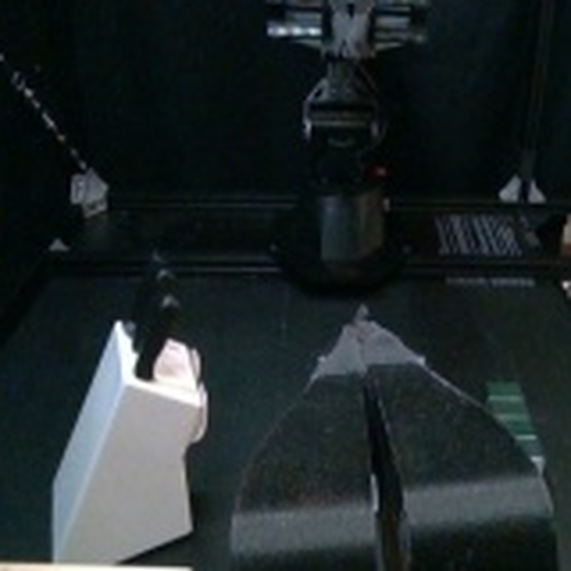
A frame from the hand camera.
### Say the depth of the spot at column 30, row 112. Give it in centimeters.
Approx. 79.3 centimeters.

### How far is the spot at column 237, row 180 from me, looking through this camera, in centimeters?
Approx. 95.7 centimeters.

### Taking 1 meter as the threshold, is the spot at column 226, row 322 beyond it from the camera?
No.

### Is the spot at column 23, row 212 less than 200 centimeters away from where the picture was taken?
Yes.

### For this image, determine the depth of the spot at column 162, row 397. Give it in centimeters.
Approx. 43.0 centimeters.

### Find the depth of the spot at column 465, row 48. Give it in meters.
Approx. 0.851 meters.

